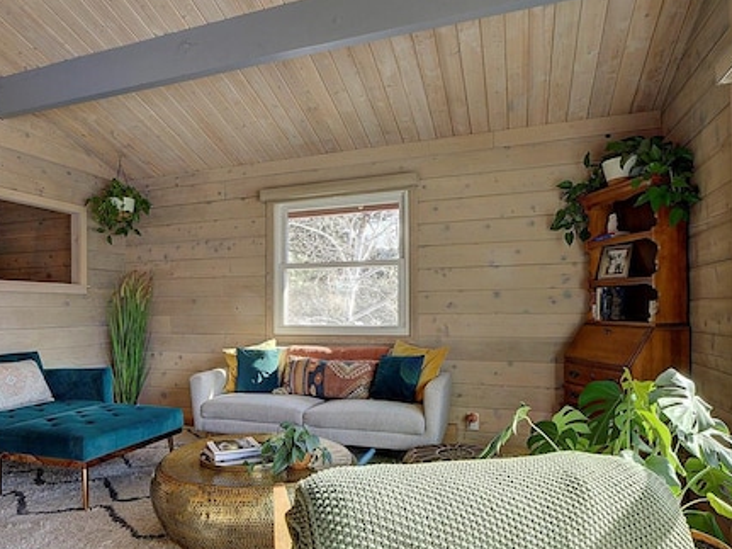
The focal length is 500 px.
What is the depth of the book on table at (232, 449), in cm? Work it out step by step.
Endpoints: (202, 455), (262, 448)
Actual size: about 26.7 cm
Apparent size = sqrt((262 - 202)^2 + (455 - 448)^2) = 60 px
Distance = focal length * actual size / apparent size = 500 * 26.7 / 60 = 222.5 cm
